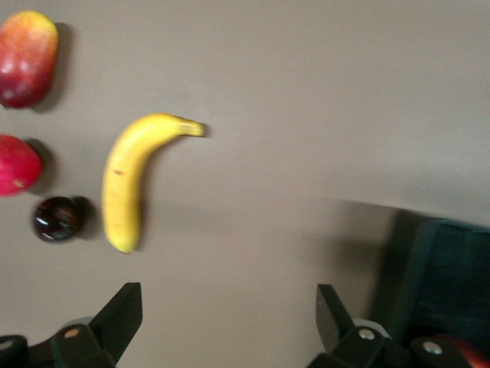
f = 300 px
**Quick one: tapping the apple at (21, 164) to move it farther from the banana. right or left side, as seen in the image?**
right

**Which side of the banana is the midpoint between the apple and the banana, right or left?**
left

